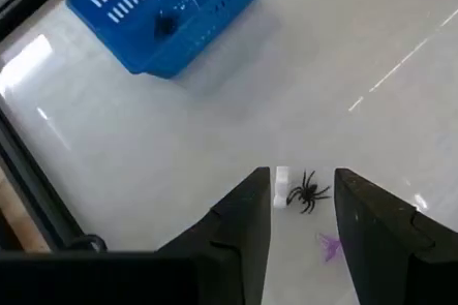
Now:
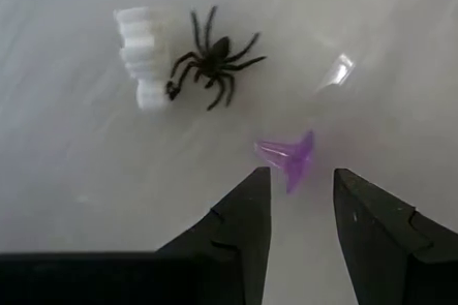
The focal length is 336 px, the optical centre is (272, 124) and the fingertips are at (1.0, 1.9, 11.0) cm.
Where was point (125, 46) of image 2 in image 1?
[276, 180]
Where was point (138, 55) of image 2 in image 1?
[280, 184]
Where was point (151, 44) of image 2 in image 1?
[285, 181]
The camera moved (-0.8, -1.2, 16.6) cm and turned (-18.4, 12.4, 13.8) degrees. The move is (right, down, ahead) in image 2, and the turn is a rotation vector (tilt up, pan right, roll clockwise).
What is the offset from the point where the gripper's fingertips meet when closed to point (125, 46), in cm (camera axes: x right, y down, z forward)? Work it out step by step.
Match in image 1: (276, 180)
Lens distortion: small
With the camera's turn undone = (276, 180) rotated by (18.4, -12.4, -13.8) degrees = (203, 78)
Shift in x = 203 − 125 = 78 px
Pixels from centre = 203 − 272 = -69 px
Depth = (focal length × move right − pixels from centre × move ahead) / shift = (336 × (-0.8) − (-69) × 16.6) / 78 = (-268.8 − (-1145.4)) / 78 = 876.6 / 78 = 11.2 cm
Right of the camera = (x − centre x) × depth / focal length = (125 − 272) × 11.2 / 336 = -4.9 cm
Down from the camera = (y − centre y) × depth / focal length = (46 − 124) × 11.2 / 336 = -2.6 cm
Offset = (right, down, depth) − fingertips = (-4.9, -2.6, 11.2) − (1.0, 1.9, 11.0) = (-5.9, -4.5, 0.2) cm
Is that point where the fingertips would close? no
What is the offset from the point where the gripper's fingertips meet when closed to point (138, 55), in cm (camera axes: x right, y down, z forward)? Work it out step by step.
Match in image 1: (280, 184)
Lens distortion: small
With the camera's turn undone = (280, 184) rotated by (18.4, -12.4, -13.8) degrees = (208, 81)
Shift in x = 208 − 138 = 70 px
Pixels from centre = 208 − 272 = -64 px
Depth = (focal length × move right − pixels from centre × move ahead) / shift = (336 × (-0.8) − (-64) × 16.6) / 70 = (-268.8 − (-1062.4)) / 70 = 793.6 / 70 = 11.3 cm
Right of the camera = (x − centre x) × depth / focal length = (138 − 272) × 11.3 / 336 = -4.5 cm
Down from the camera = (y − centre y) × depth / focal length = (55 − 124) × 11.3 / 336 = -2.3 cm
Offset = (right, down, depth) − fingertips = (-4.5, -2.3, 11.3) − (1.0, 1.9, 11.0) = (-5.5, -4.2, 0.3) cm
Is that point where the fingertips would close? no
